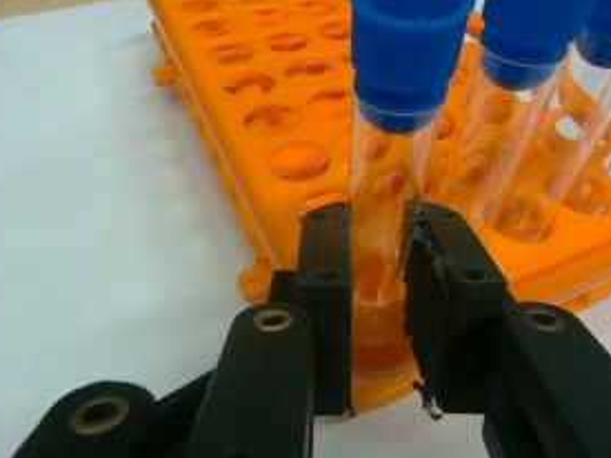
In terms of distance to the camera, between the spot at [423, 447] and the spot at [398, 178] the larger belongs to the spot at [423, 447].
Taking depth into account, the spot at [134, 243] and the spot at [98, 30] are 0.18 metres apart.
Comparing the spot at [134, 243] with the spot at [81, 403], the nearer to the camera is the spot at [81, 403].
